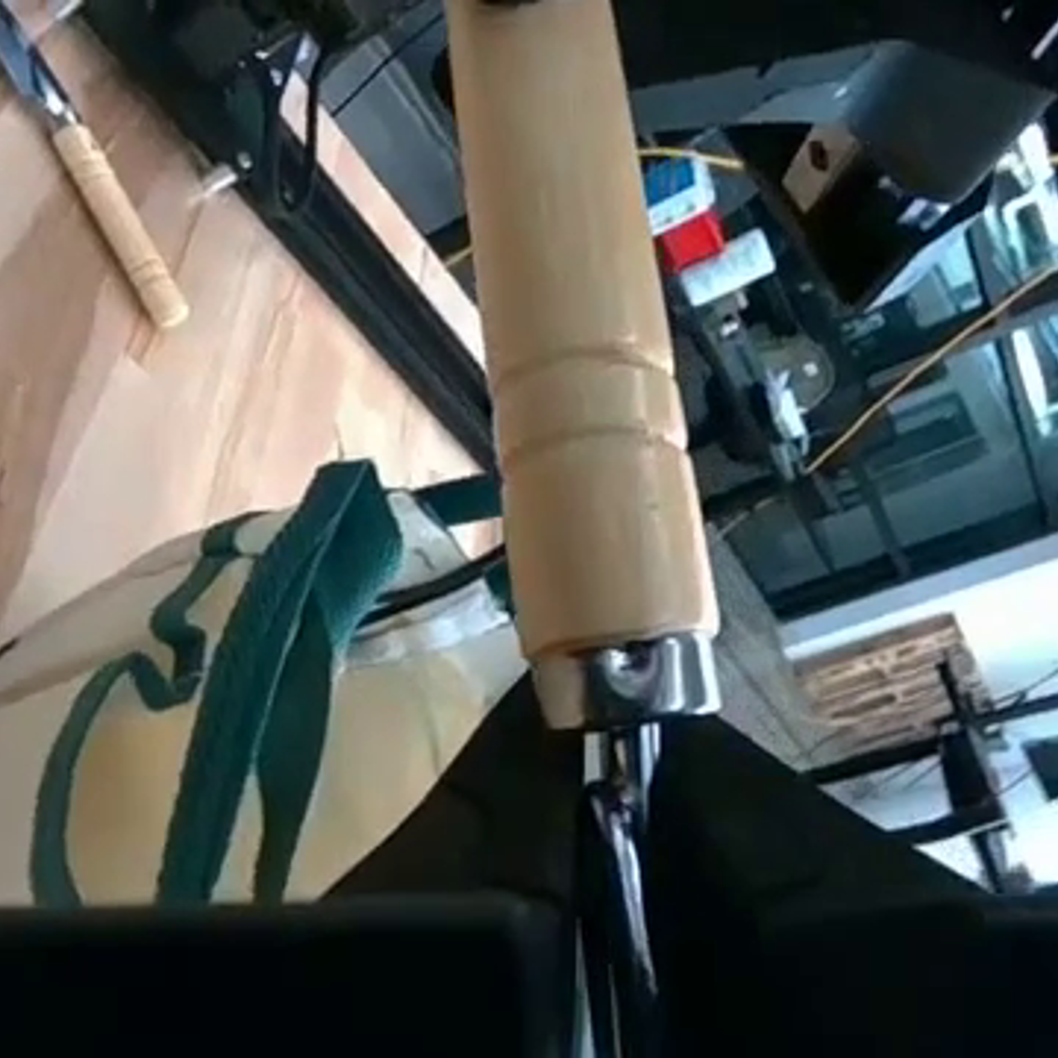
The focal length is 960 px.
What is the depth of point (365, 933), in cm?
3.4
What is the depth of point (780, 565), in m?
5.32
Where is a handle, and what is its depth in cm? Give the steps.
Location: (113, 207)
Endpoints: (66, 127), (177, 324)
Size in the image = √((177 - 66)² + (324 - 127)²) = 226 px
Real size ≈ 9.6 cm
Distance from the camera = focal length · real size / size in the image = 960 · 9.6 / 226 = 40.8 cm
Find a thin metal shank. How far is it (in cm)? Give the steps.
Location: (627, 686)
Endpoints: (541, 698), (715, 670)
Size in the image = √((715 - 541)² + (698 - 670)²) = 176 px
Real size ≈ 1.6 cm
Distance from the camera = focal length · real size / size in the image = 960 · 1.6 / 176 = 8.7 cm
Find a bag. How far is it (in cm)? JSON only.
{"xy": [204, 736], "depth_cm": 16.5}
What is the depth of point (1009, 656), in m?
5.04
